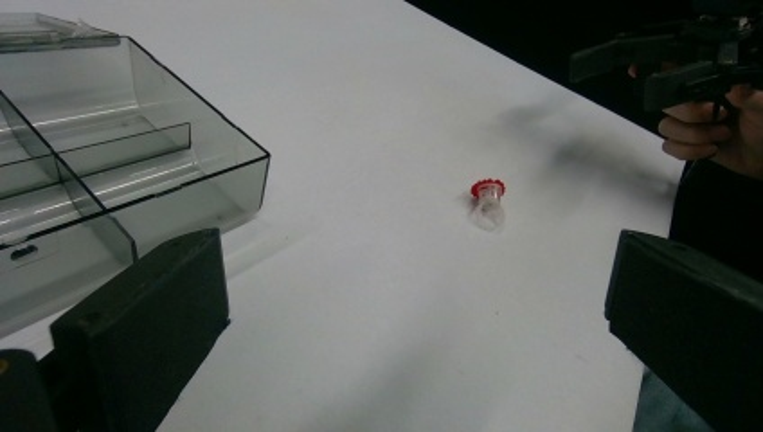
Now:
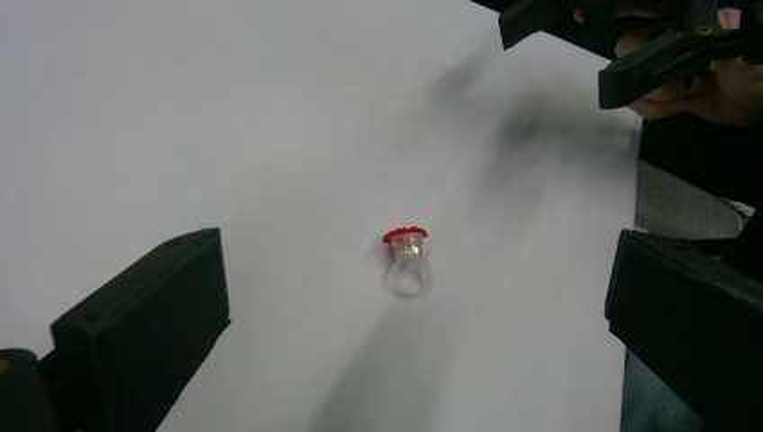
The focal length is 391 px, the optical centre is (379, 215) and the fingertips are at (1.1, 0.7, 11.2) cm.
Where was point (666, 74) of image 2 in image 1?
[697, 87]
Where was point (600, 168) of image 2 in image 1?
[639, 199]
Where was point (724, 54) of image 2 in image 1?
[741, 80]
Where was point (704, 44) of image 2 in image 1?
[726, 70]
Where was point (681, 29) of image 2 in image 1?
[709, 59]
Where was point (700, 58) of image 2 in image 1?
[723, 81]
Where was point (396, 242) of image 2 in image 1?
[482, 189]
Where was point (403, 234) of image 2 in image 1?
[489, 183]
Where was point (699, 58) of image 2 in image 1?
[722, 81]
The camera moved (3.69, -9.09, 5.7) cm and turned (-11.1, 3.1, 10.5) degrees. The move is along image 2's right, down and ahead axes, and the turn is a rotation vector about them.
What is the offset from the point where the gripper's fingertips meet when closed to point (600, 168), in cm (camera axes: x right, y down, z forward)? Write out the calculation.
Same point in image 1: (639, 199)
Lens distortion: small
With the camera's turn undone = (639, 199) rotated by (11.1, -3.1, -10.5) degrees = (605, 78)
Shift in y = 78 − 168 = -90 px
Pixels from centre = 78 − 215 = -137 px
Depth = (focal length × move down − pixels from centre × move ahead) / shift = (391 × (-9.09) − (-137) × 5.7) / (-90) = (-3554.19 − (-780.9)) / (-90) = -2773.29 / (-90) = 30.8 cm
Right of the camera = (x − centre x) × depth / focal length = (600 − 379) × 30.8 / 391 = 17.4 cm
Down from the camera = (y − centre y) × depth / focal length = (168 − 215) × 30.8 / 391 = -3.7 cm
Offset = (right, down, depth) − fingertips = (17.4, -3.7, 30.8) − (1.1, 0.7, 11.2) = (16.3, -4.4, 19.6) cm
Between the fingers? no
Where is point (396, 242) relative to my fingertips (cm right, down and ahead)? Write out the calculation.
Same point in image 1: (482, 189)
Lens distortion: small
With the camera's turn undone = (482, 189) rotated by (11.1, -3.1, -10.5) degrees = (449, 95)
Shift in y = 95 − 242 = -147 px
Pixels from centre = 95 − 215 = -120 px
Depth = (focal length × move down − pixels from centre × move ahead) / shift = (391 × (-9.09) − (-120) × 5.7) / (-147) = (-3554.19 − (-684)) / (-147) = -2870.19 / (-147) = 19.5 cm
Right of the camera = (x − centre x) × depth / focal length = (396 − 379) × 19.5 / 391 = 0.8 cm
Down from the camera = (y − centre y) × depth / focal length = (242 − 215) × 19.5 / 391 = 1.3 cm
Offset = (right, down, depth) − fingertips = (0.8, 1.3, 19.5) − (1.1, 0.7, 11.2) = (-0.3, 0.6, 8.3) cm
Between the fingers? no
